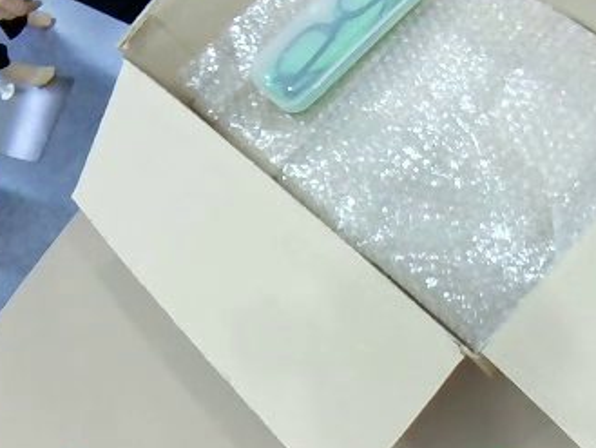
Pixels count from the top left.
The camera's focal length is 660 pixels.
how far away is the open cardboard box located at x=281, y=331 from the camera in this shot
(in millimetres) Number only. 401
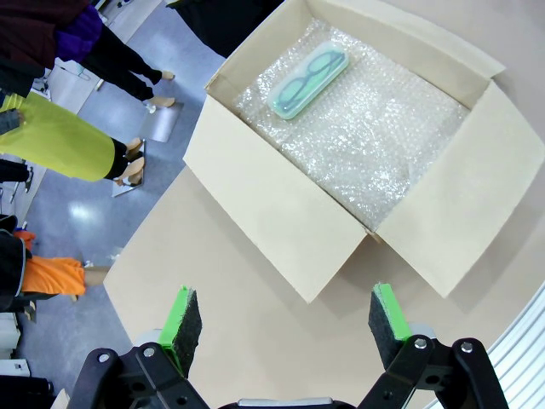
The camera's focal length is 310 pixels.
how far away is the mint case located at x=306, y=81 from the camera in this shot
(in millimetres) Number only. 485
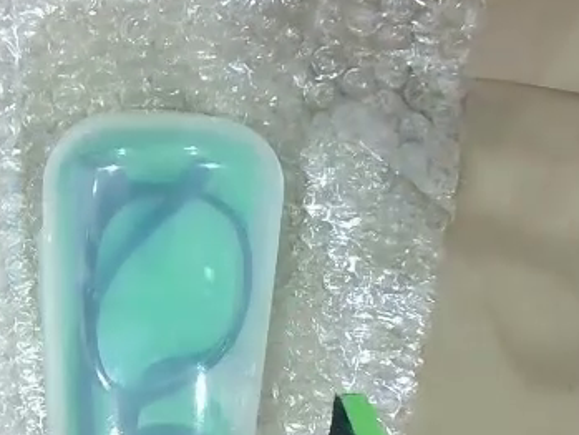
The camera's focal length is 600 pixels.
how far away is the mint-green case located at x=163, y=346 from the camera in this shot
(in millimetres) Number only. 158
